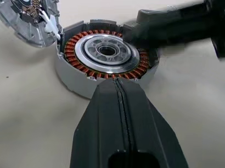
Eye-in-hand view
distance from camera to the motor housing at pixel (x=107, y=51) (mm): 193
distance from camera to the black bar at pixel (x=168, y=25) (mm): 164
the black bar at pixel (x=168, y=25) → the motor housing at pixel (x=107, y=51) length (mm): 57
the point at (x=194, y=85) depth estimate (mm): 211
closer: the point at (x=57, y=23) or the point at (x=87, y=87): point at (x=87, y=87)
